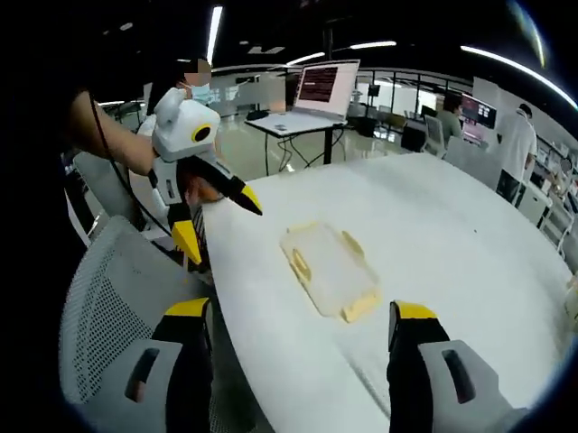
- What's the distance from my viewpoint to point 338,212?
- 418 millimetres, roughly.
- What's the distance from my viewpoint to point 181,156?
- 197 millimetres, roughly.
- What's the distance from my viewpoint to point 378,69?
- 3901 millimetres, roughly.
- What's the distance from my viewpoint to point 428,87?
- 3382 millimetres, roughly.
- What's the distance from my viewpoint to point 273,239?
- 353 millimetres, roughly.
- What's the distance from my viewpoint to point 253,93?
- 4568 millimetres, roughly.
